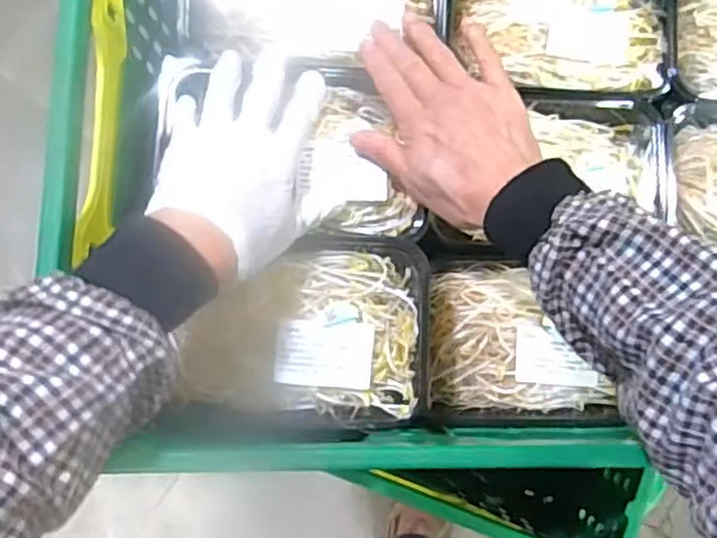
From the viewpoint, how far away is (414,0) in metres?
0.502

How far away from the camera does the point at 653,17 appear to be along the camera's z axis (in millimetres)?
553

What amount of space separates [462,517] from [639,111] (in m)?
0.365

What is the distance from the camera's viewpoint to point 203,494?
1404 millimetres

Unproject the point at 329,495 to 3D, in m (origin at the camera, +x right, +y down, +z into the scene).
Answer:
(-0.046, 0.423, 1.372)

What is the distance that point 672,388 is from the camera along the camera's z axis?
0.306 meters

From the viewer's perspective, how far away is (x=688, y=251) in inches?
12.58

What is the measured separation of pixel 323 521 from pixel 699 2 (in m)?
1.127

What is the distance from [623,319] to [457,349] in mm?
207

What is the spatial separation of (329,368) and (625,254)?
0.201 metres

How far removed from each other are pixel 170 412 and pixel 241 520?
100.6cm

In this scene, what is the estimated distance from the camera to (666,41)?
54.6 centimetres

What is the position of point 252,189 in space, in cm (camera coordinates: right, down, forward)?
(-5.8, -4.6, 41.4)

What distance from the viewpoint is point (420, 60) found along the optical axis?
0.465 meters

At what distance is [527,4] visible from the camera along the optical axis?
550 mm

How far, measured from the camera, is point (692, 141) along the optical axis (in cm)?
54.3

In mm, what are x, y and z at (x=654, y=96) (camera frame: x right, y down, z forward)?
(236, -136, 541)
